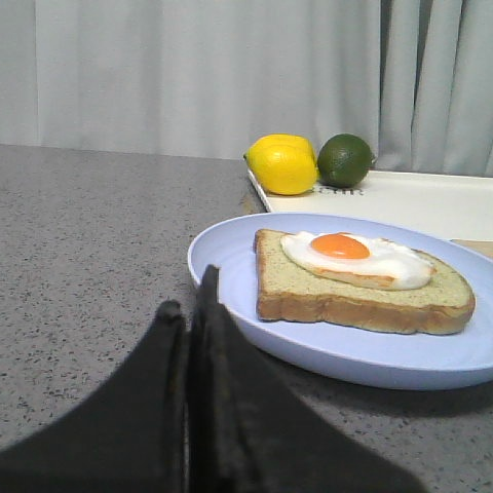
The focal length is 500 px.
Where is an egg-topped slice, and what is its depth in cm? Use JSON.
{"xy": [359, 261], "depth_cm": 33.9}
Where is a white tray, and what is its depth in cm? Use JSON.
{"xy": [445, 205], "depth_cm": 60.7}
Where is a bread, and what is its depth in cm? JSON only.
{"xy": [294, 295], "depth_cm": 31.0}
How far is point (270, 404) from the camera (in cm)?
7.6
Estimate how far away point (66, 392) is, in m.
0.25
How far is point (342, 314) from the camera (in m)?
0.31
